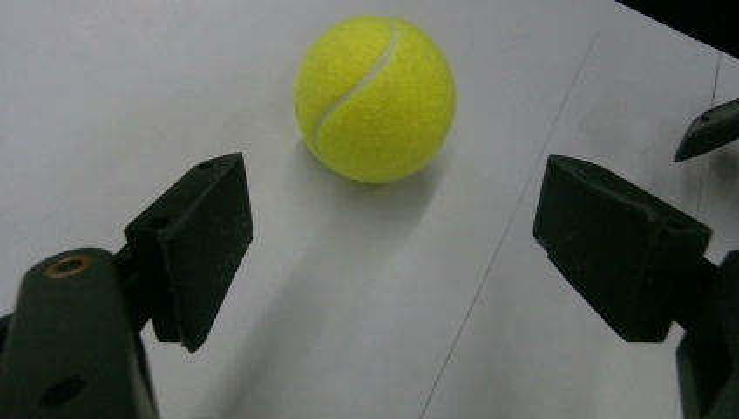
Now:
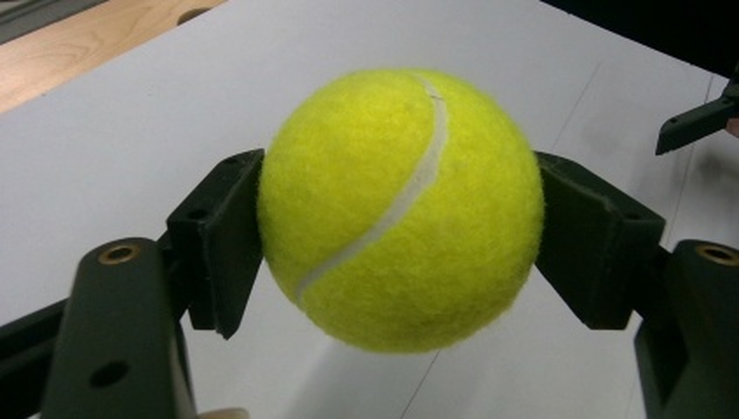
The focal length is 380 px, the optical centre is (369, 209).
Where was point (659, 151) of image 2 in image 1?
[682, 155]
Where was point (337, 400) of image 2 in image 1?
out of view
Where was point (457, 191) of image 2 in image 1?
moved
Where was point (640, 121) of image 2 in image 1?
[645, 108]
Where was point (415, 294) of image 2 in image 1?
moved
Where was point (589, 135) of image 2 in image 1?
[589, 126]
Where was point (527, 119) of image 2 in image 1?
[513, 105]
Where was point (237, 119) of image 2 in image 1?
[102, 102]
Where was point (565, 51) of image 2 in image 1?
[555, 17]
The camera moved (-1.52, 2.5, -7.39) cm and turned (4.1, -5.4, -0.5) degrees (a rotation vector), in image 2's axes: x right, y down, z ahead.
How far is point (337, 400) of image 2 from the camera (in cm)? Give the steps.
In image 1: out of view, so can't triangulate
Depth by eye: about 17.4 cm
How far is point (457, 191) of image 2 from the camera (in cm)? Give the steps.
In image 1: it moved, so can't triangulate
Depth by eye: about 7.3 cm
